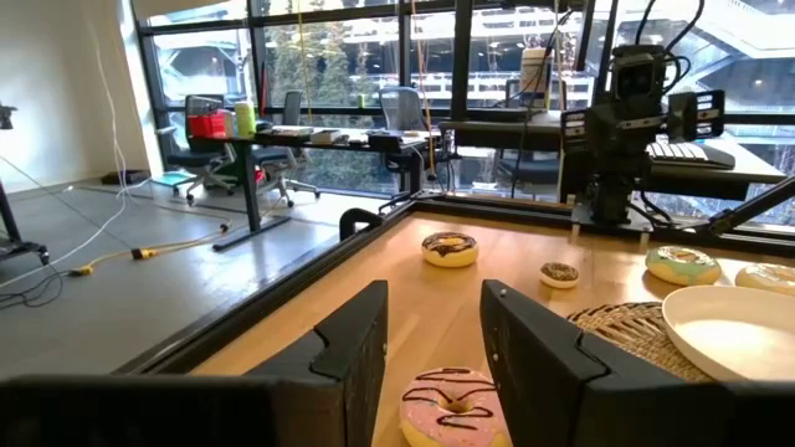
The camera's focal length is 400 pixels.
From the gripper's perspective, how far above or below its aim is the pink donut at pixel (450, 407)? Don't use digits. Answer: down by seventeen centimetres
Tool tip moves 30 centimetres along its heading. Still short of the pink donut at pixel (450, 407) afterwards? (yes/no) Answer: no
State whether the pink donut at pixel (450, 407) appears left or right of the gripper. Answer: right
